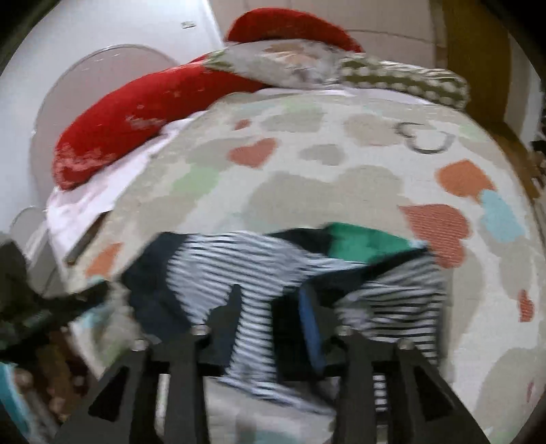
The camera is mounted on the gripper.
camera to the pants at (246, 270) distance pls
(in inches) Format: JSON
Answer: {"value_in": 6.9}
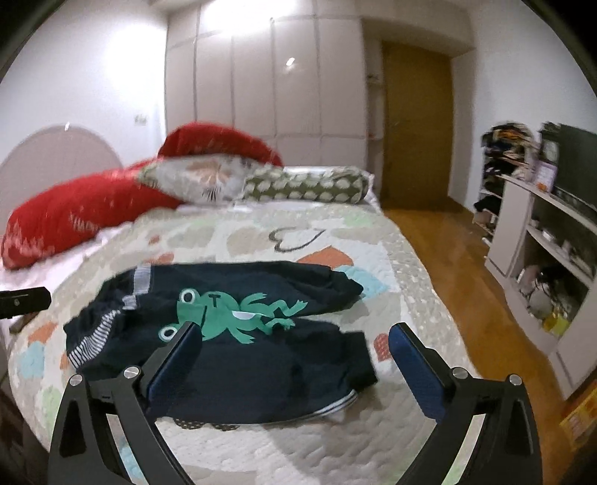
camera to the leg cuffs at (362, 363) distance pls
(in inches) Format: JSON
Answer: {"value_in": 7.8}
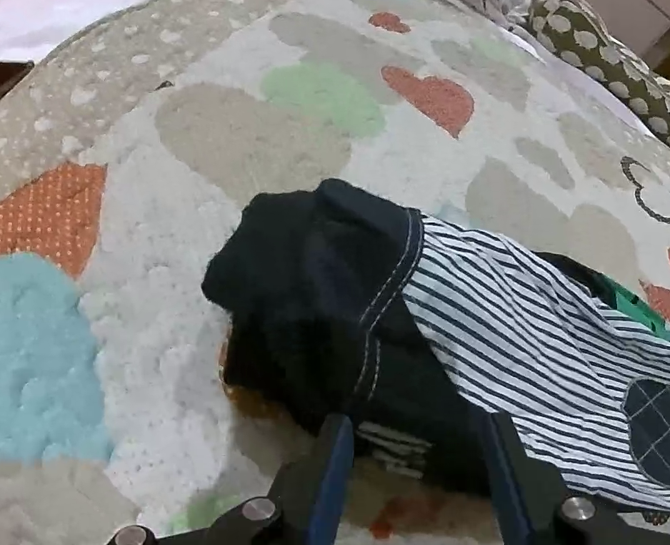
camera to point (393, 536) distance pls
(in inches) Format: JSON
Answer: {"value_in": 6.2}
